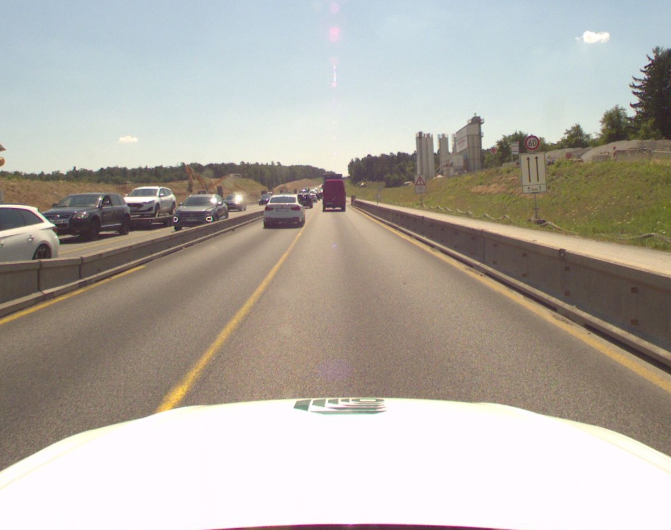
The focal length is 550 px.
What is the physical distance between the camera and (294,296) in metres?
8.36

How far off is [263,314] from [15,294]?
347 centimetres

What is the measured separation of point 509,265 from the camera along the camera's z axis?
9.12 metres

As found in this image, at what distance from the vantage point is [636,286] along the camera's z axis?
5363 millimetres

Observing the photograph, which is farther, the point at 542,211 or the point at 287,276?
the point at 542,211

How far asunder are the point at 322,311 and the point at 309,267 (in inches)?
171

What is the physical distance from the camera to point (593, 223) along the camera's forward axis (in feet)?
79.6

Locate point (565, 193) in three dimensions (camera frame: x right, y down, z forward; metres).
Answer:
(14.29, -4.45, 34.31)

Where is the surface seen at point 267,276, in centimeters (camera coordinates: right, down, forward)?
(-127, 18, 1038)

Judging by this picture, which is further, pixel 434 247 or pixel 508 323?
pixel 434 247

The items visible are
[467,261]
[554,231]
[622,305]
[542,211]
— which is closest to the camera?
[622,305]

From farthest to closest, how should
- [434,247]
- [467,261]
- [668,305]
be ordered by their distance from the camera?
[434,247] > [467,261] > [668,305]

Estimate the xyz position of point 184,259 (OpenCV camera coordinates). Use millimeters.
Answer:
(-3632, -183, 13389)

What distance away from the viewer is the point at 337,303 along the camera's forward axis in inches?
306

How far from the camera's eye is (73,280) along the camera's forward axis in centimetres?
915

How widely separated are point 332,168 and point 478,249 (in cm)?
6390

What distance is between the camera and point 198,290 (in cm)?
898

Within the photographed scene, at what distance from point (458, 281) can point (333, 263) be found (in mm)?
3387

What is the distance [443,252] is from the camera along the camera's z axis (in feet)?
45.5

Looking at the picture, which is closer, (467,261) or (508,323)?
(508,323)

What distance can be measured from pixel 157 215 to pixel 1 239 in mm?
17747

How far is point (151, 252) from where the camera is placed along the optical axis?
13.0 meters

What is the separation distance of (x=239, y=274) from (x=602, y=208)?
23282 millimetres
